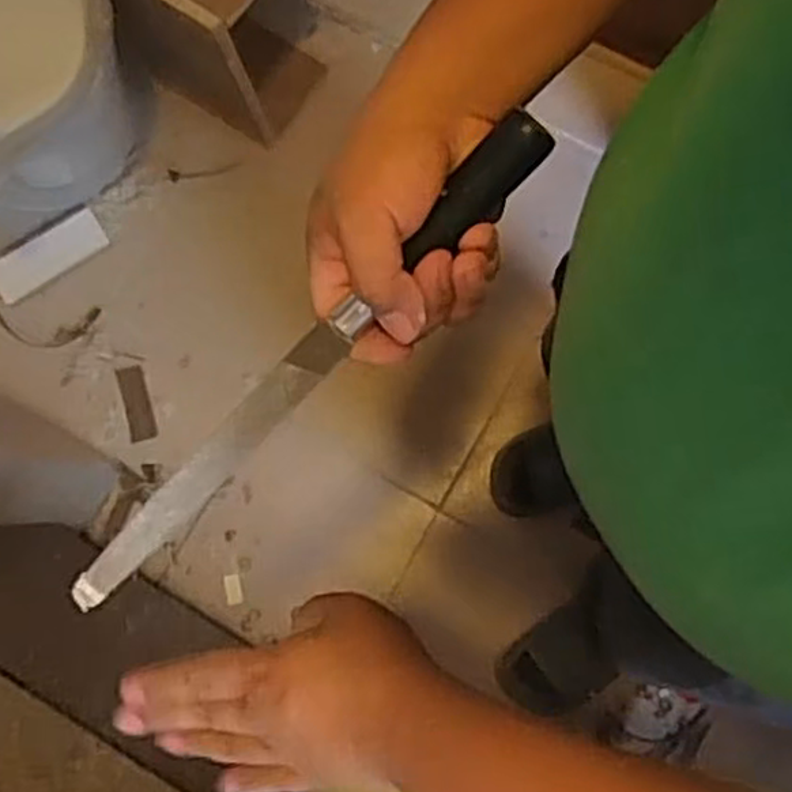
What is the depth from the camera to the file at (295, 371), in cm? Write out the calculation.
Opposite edges: (541, 122), (86, 611)
Actual size across the view ≈ 31.3 cm
Apparent size = √((541 − 86)² + (611 − 122)²) = 668 px
Focal length ≈ 910 px
Distance = focal length × actual size ÷ apparent size = 910 × 31.3 ÷ 668 = 42.6 cm
